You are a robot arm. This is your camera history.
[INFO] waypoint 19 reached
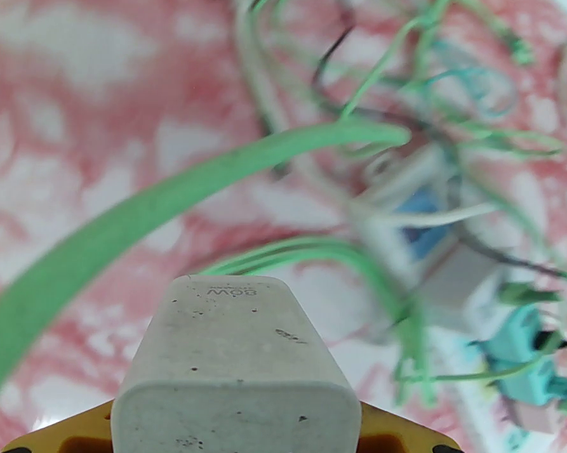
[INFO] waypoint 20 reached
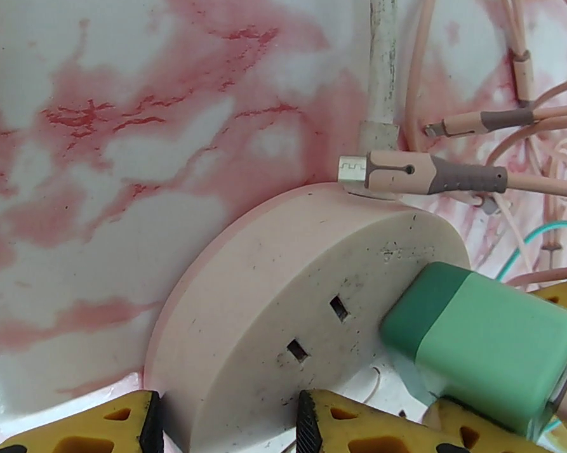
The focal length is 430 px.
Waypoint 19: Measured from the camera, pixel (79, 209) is 0.213 m away.
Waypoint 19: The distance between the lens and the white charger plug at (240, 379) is 0.047 m.
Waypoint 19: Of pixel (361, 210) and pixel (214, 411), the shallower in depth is pixel (214, 411).
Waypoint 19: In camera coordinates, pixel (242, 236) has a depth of 0.240 m.
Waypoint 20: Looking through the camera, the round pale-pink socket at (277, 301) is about 0.080 m away.
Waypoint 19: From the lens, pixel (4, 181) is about 0.199 m away.
